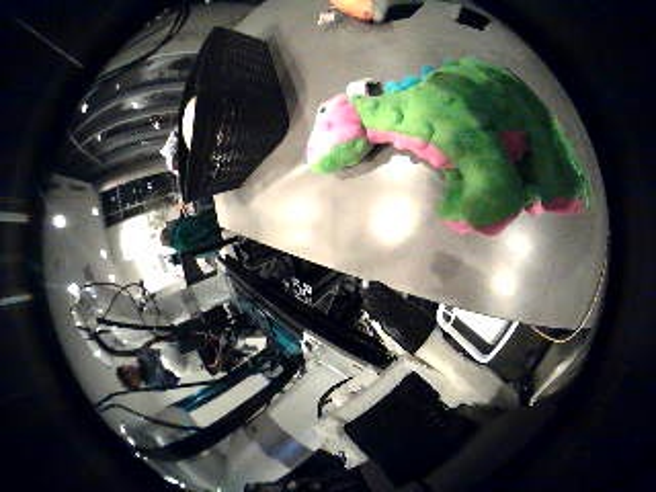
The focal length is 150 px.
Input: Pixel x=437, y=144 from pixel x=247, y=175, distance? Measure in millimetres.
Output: About 336mm
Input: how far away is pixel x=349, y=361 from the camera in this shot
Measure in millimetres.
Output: About 174mm
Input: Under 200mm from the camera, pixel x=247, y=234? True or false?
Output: False
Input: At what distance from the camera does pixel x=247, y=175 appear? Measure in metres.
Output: About 0.294m
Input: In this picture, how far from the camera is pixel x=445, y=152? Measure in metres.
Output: About 0.071m
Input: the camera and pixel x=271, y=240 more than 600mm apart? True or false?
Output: False
